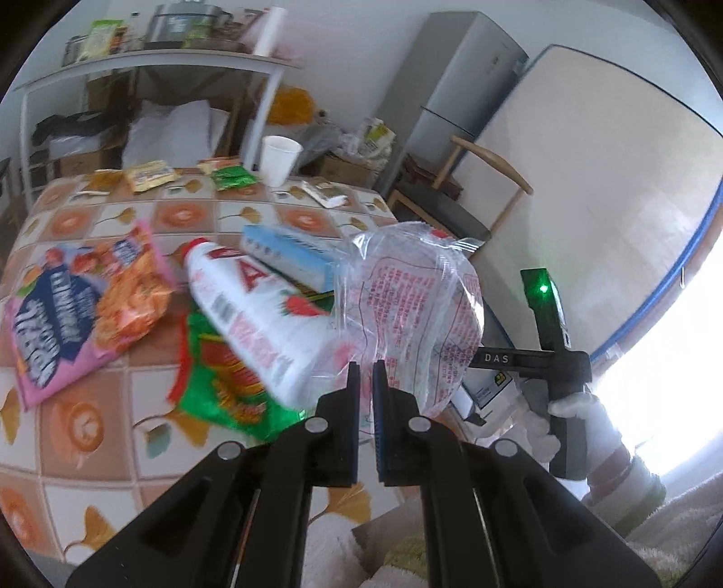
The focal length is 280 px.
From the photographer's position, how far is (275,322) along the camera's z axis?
6.36 inches

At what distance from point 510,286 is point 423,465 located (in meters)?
1.517

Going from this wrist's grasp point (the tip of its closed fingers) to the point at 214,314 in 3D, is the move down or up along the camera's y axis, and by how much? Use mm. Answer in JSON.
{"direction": "up", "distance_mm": 26}

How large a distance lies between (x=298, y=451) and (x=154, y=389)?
0.626ft

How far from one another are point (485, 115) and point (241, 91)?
1584mm

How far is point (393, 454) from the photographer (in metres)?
0.068

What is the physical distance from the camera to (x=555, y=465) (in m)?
0.181

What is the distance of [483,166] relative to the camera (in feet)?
4.889

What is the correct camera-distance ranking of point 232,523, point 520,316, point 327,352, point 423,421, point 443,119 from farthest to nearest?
point 443,119
point 520,316
point 327,352
point 423,421
point 232,523

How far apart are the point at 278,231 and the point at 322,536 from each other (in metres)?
0.301

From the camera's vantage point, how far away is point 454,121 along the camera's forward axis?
152.5 cm

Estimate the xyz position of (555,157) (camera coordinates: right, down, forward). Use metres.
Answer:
(1.047, -0.781, 1.063)

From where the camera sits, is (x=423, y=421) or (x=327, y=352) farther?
(x=327, y=352)

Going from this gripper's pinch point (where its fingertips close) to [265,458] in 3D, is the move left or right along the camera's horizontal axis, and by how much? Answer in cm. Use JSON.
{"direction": "left", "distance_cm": 2.6}

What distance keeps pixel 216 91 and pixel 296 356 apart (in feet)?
6.232

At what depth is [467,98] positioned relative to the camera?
54.69 inches

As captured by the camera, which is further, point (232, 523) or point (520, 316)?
point (520, 316)

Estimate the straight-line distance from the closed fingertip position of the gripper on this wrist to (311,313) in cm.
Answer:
5.8

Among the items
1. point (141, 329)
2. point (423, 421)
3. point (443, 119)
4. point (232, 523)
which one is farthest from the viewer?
point (443, 119)

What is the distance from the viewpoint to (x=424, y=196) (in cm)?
106.5

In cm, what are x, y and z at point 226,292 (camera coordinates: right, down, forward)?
(-9.6, -0.7, 18.2)

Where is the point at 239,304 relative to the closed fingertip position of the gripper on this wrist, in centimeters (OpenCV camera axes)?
(-8.1, -3.4, 4.2)

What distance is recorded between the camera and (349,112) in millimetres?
1841

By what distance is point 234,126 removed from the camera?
1249mm

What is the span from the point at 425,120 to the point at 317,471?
1.931 metres

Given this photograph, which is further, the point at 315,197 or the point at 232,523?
the point at 315,197

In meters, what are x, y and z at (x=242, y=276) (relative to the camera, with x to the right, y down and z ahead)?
(-0.086, -0.020, 0.189)
